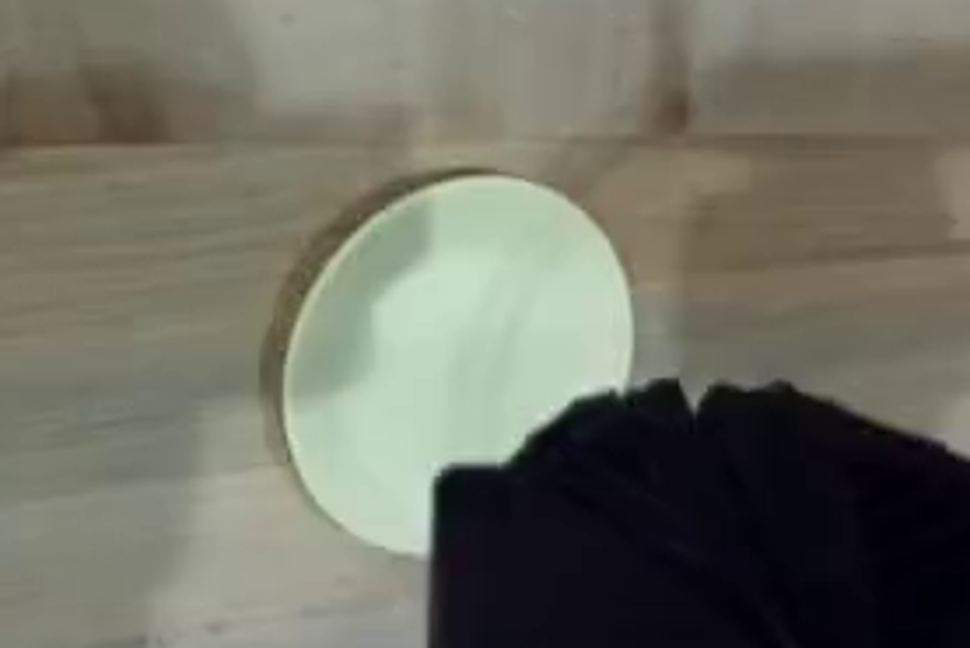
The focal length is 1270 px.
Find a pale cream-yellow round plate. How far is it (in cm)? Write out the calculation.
Position in the image: (463, 313)
Endpoints: (300, 468), (589, 219)
Size in the image = sqrt((589 - 300)^2 + (468 - 219)^2) = 381 px
Real size ≈ 11.2 cm
Depth = focal length * real size / size in the image = 1270 * 11.2 / 381 = 37.3 cm
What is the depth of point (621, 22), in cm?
37.3
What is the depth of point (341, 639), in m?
0.387
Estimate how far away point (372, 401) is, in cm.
36.8
